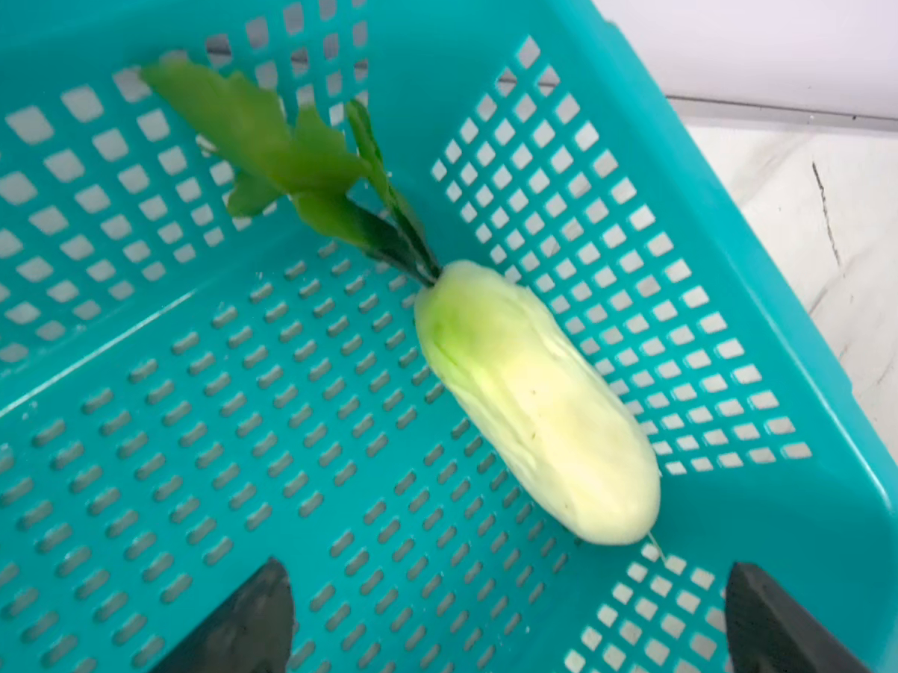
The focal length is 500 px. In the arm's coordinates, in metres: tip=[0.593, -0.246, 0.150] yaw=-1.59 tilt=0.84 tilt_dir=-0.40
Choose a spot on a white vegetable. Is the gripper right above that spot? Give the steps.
White vegetable: at (561, 430)
Spot straight below the gripper: (398, 533)
Gap right in the picture ≈ 0.049 m
Gap up in the picture ≈ 0.035 m
Picture right, in the arm's axes = (cos(yaw), sin(yaw)) = (cos(-1.59), sin(-1.59)) = (-0.019, -1.000)
Picture up, in the arm's axes = (-sin(yaw), cos(yaw)) = (1.000, -0.019)
Move = gap right * picture right + gap up * picture up = 0.049 * (-0.019, -1.000) + 0.035 * (1.000, -0.019) = (0.034, -0.050) m
Goal = tip + move = (0.593, -0.246) + (0.034, -0.050) = (0.627, -0.296) m
Length of the move = sqrt(0.034^2 + (-0.050)^2) = 0.060 m
Lined up (within 0.02 m)? 0.060 >= 0.02, so no
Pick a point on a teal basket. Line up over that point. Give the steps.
Teal basket: at (128, 396)
Spot straight below the gripper: (398, 533)
Gap right in the picture ≈ -0.096 m
Gap up in the picture ≈ 0.046 m
Picture right, in the arm's axes = (cos(yaw), sin(yaw)) = (cos(-1.59), sin(-1.59)) = (-0.019, -1.000)
Picture up, in the arm's axes = (-sin(yaw), cos(yaw)) = (1.000, -0.019)
Move = gap right * picture right + gap up * picture up = -0.096 * (-0.019, -1.000) + 0.046 * (1.000, -0.019) = (0.048, 0.095) m
Goal = tip + move = (0.593, -0.246) + (0.048, 0.095) = (0.641, -0.151) m
Length of the move = sqrt(0.048^2 + 0.095^2) = 0.106 m
Lined up before moving (within 0.02 m)? 0.106 >= 0.02, so no
